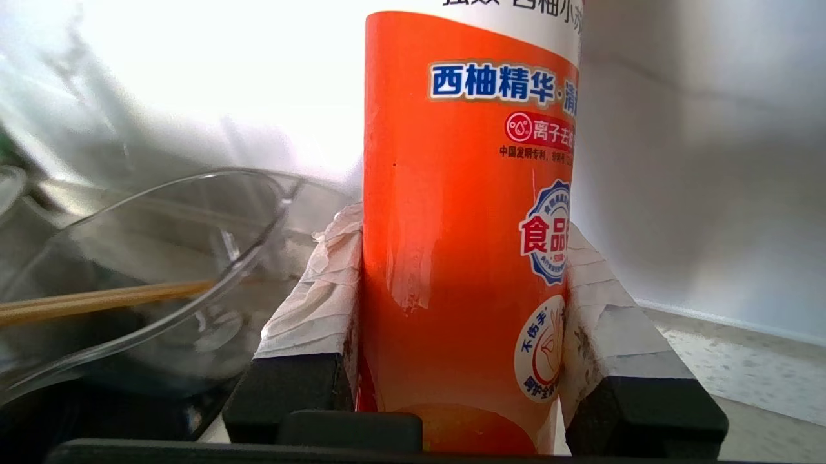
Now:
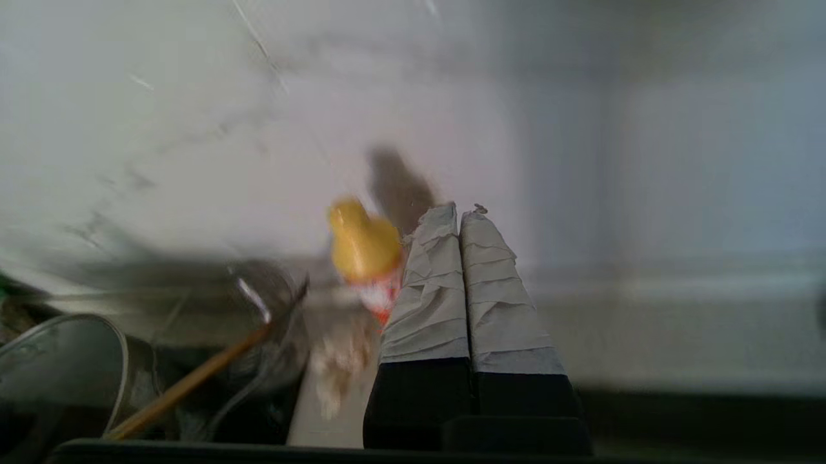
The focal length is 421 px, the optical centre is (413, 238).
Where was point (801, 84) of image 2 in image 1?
out of view
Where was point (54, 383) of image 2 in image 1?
out of view
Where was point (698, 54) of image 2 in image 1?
out of view
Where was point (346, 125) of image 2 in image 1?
out of view
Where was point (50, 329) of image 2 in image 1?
out of view
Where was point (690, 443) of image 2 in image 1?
out of view
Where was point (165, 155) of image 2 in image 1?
out of view
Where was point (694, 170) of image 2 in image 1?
out of view
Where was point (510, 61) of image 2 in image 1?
out of view
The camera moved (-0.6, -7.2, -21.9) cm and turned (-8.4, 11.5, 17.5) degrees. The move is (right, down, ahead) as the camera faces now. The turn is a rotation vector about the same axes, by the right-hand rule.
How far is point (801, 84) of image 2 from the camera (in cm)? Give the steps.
Match in image 1: out of view, so can't triangulate
Estimated depth ≈ 27.7 cm
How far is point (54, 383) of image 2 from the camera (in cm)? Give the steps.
Match in image 1: out of view, so can't triangulate
Estimated depth ≈ 46.0 cm
